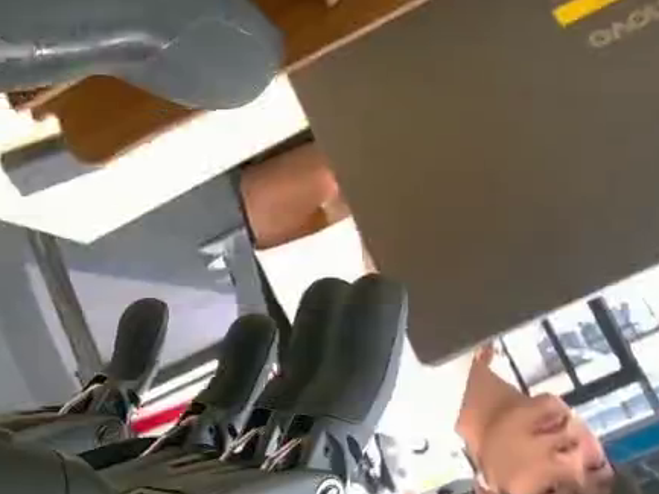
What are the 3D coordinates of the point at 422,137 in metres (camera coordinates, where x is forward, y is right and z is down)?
(0.344, 0.047, -0.056)

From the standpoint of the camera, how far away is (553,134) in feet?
1.06

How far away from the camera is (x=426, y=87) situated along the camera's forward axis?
13.96 inches

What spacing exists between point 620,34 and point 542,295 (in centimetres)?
13.9

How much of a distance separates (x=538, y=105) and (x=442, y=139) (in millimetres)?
48

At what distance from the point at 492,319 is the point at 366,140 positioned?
117 millimetres

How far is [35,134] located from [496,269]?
32.3 cm

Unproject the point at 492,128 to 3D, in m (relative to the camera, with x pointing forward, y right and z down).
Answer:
(0.334, 0.080, -0.059)

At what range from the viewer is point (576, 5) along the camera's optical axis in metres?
0.34

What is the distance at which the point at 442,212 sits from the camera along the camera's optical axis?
325 millimetres

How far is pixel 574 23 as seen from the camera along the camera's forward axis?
342 millimetres

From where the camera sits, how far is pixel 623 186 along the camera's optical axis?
0.30 metres

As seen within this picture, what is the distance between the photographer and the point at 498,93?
0.34 meters

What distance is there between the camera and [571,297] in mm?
292

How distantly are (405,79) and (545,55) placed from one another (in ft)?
0.23

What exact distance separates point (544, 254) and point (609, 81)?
0.09m

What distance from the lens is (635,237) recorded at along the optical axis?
29.4cm

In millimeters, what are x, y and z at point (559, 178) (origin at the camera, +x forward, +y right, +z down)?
(315, 106, -32)
